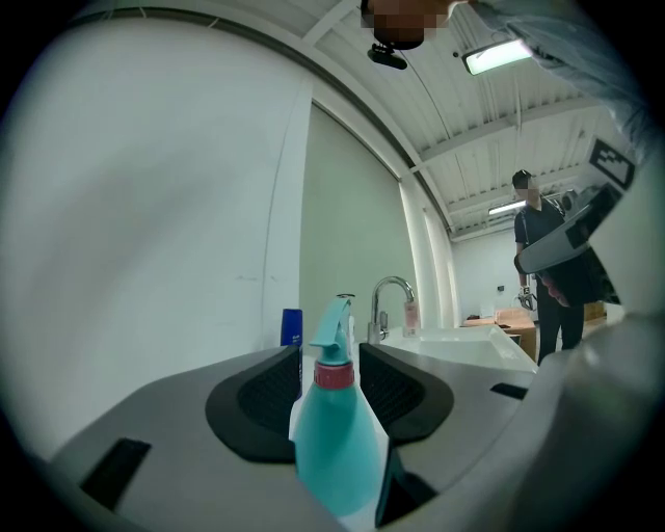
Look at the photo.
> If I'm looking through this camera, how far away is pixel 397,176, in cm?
Estimated at 182.7 centimeters.
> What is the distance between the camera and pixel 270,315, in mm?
335 millimeters.
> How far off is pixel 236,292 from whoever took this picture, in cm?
Roughly 30.0 centimeters from the viewpoint.
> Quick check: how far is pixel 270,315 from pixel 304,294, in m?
Around 0.293 meters, point to point.
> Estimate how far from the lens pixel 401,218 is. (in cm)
Its depth is about 162.2 centimeters.
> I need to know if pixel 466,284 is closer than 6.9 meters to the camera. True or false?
True
